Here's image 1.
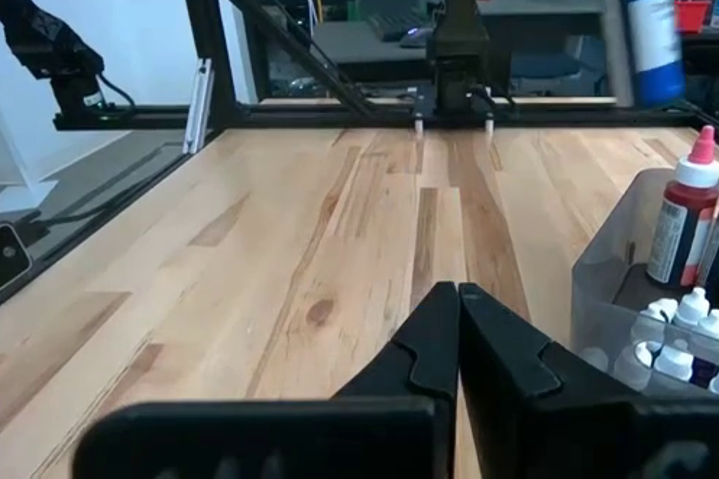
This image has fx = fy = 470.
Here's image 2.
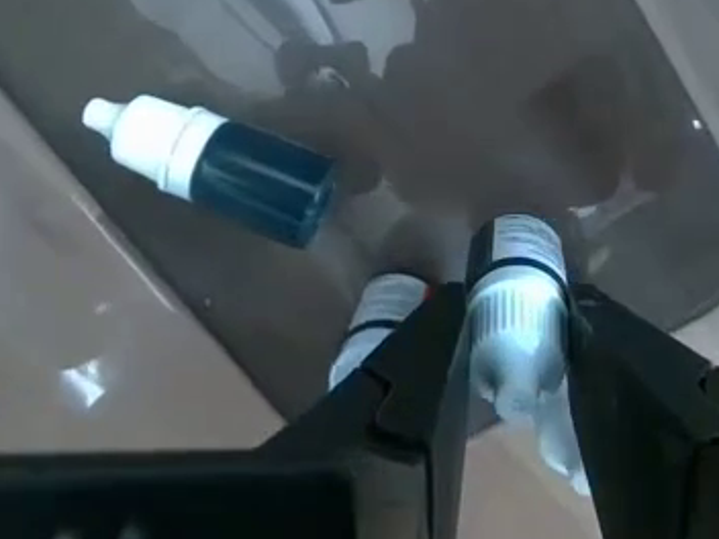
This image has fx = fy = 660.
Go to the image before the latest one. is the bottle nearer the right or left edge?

Right.

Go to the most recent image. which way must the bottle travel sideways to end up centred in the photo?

Right.

